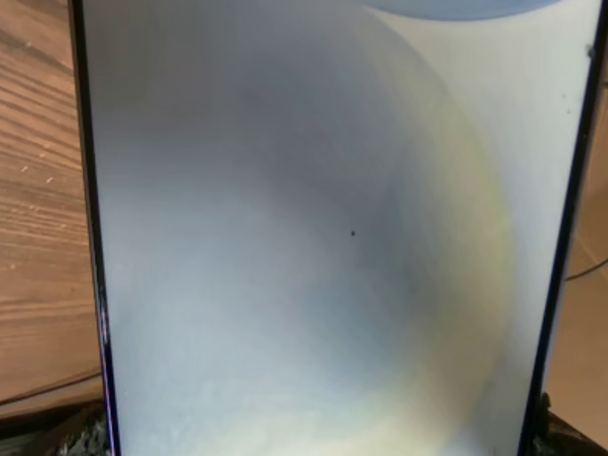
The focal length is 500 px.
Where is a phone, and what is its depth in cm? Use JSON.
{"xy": [337, 122], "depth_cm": 7.5}
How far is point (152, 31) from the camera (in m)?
0.07
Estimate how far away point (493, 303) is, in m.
0.08
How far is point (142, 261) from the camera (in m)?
0.08
